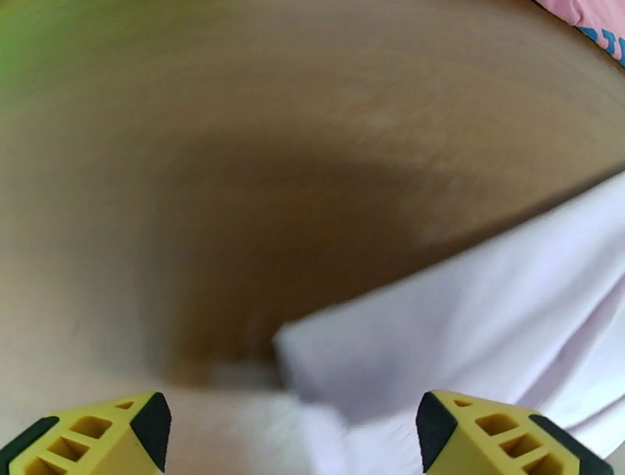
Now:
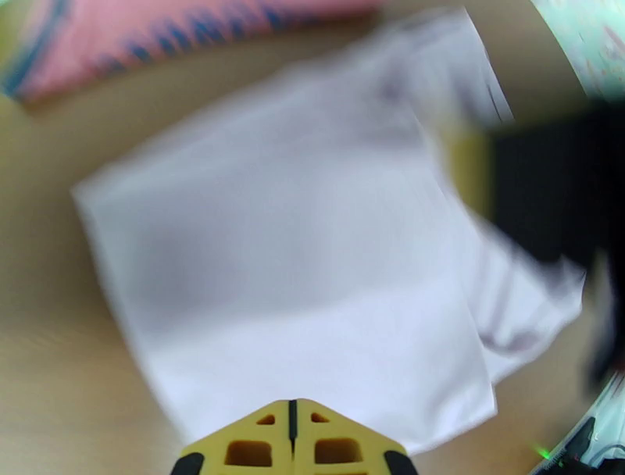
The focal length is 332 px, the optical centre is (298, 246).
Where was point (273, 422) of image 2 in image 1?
on the gripper
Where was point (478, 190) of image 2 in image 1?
moved
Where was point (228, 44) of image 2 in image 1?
out of view
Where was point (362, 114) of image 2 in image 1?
out of view
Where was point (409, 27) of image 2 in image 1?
out of view
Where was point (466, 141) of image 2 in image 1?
moved
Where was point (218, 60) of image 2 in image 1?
out of view
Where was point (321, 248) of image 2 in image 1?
out of view
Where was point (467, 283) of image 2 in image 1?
out of view
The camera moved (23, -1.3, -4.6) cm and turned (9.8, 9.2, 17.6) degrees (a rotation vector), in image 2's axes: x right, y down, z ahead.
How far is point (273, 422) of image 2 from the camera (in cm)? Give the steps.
In image 1: it moves with the camera, so can't triangulate
Depth ≈ 7.6 cm
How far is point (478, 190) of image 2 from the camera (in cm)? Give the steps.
In image 1: it moved, so can't triangulate
Depth ≈ 8.2 cm
